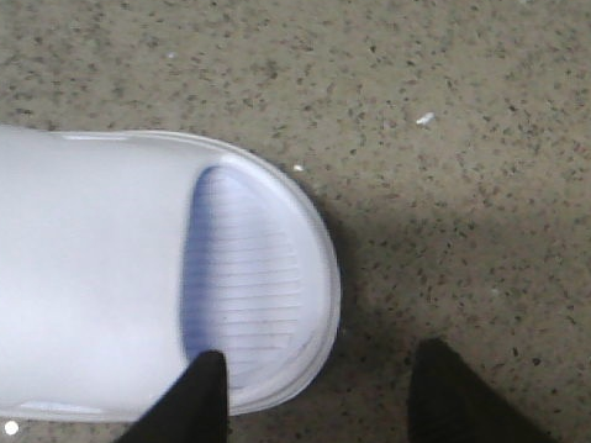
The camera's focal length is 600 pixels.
To reach the slipper @ 121,277, the hand has to go left.
Ignoring sideways offset, the slipper @ 121,277 is ahead of the fingertips along the tool axis by 62 millimetres.
